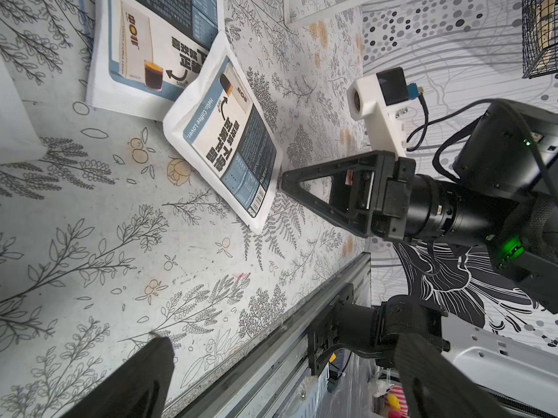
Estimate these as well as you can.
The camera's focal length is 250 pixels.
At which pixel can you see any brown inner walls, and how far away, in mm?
I can't spot any brown inner walls.
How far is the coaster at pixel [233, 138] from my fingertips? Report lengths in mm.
I don't see the coaster anywhere in the frame.
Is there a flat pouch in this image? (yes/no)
Yes.
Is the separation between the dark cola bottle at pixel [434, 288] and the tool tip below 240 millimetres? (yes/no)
I can't tell, because I don't see any dark cola bottle.
